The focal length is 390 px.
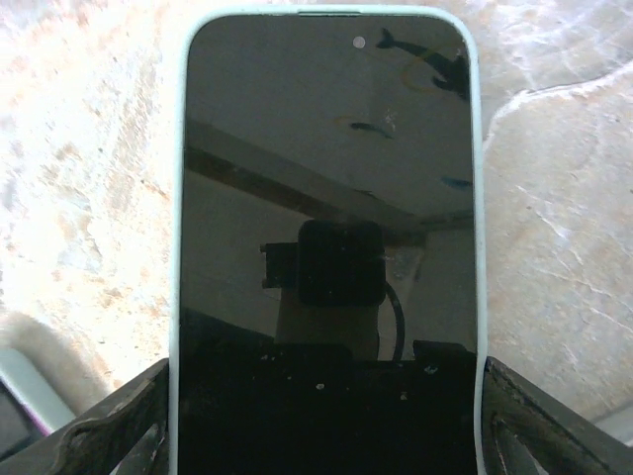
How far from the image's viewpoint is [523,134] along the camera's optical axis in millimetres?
103

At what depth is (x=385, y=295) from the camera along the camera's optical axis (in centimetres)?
8.8

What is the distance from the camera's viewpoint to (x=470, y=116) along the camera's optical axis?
3.62 inches

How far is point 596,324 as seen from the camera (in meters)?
0.095

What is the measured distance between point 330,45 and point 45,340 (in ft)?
0.443

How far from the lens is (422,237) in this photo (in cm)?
9.0

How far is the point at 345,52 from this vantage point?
9.2 centimetres

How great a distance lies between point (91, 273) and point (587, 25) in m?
0.167

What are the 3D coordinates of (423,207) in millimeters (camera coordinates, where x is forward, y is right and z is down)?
(90, 24, -7)

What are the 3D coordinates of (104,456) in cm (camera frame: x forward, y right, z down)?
(6.4, -3.6, 3.6)

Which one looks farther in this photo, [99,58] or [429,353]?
[99,58]

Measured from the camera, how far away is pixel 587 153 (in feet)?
0.325

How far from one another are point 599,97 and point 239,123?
93 mm

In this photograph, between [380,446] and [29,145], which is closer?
[380,446]

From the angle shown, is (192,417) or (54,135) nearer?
(192,417)

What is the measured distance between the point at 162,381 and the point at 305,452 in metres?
0.035

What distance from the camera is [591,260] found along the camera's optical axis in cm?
9.7

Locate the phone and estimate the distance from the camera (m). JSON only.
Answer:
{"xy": [326, 198], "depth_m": 0.090}
